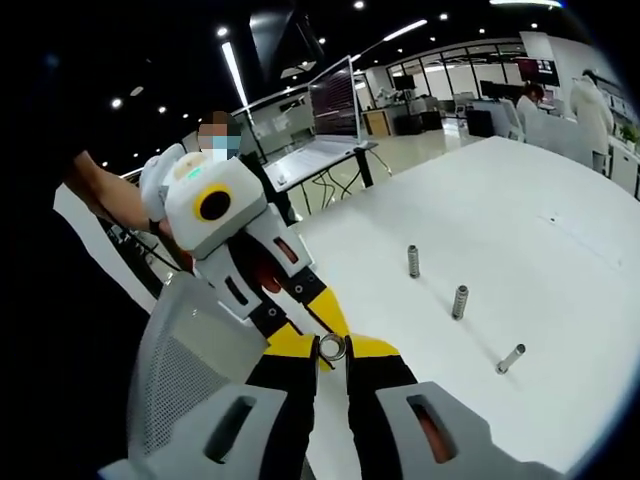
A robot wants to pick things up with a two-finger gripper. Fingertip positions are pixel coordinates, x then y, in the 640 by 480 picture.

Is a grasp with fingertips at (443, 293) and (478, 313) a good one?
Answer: Yes

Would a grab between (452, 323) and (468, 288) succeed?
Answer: Yes

